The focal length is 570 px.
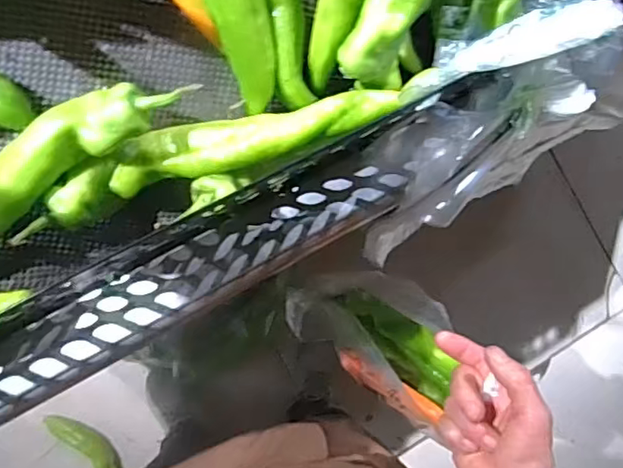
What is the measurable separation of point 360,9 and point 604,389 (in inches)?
53.57

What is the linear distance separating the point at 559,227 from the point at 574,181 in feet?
0.398

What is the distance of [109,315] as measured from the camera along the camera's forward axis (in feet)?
1.618

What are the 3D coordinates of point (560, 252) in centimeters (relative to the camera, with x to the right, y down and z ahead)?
(62.6, 4.6, 138.8)

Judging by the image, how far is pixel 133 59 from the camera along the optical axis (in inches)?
17.48

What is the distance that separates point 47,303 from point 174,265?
10.4cm

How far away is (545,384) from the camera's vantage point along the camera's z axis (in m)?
1.411

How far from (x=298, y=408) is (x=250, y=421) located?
0.104 metres

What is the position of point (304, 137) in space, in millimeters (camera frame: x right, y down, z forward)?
(-5, -75, 439)

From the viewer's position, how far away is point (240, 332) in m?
1.257

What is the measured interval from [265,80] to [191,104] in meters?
0.072

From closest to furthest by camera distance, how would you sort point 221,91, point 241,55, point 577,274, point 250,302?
point 241,55 → point 221,91 → point 250,302 → point 577,274

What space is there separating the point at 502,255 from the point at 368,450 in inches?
33.33

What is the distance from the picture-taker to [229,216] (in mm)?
502

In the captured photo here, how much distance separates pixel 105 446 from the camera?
130.6cm

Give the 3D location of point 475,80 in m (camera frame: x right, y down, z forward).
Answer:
(0.148, -0.138, 0.495)

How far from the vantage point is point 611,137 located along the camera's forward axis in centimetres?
139.7

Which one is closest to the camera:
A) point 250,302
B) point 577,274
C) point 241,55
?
point 241,55

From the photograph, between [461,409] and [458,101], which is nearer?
[461,409]

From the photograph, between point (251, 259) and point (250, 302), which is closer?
point (251, 259)

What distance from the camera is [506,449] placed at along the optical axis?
398mm

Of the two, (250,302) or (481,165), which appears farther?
(250,302)

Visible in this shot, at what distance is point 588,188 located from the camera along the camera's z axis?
138.3cm
